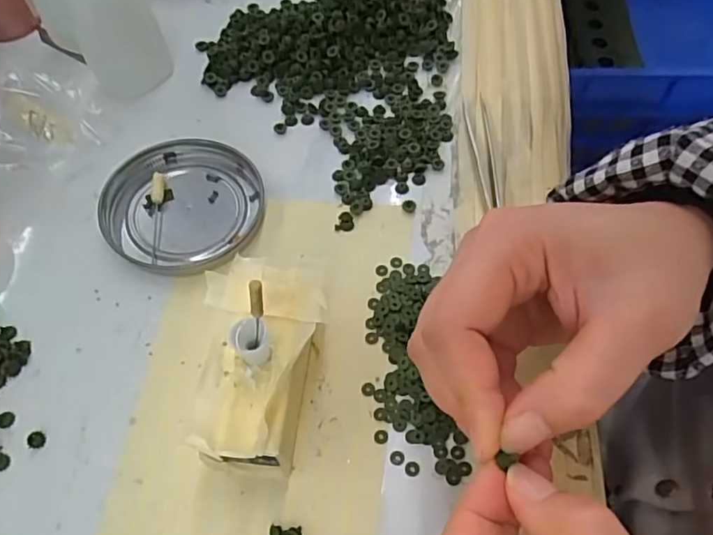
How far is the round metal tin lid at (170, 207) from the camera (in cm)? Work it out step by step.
Endpoints: (96, 208), (265, 208)
Real size ≈ 8.5 cm
Apparent size = 265 - 96 = 169 px
Focal length ≈ 560 px
Depth = focal length · real size / apparent size = 560 · 8.5 / 169 = 28.2 cm
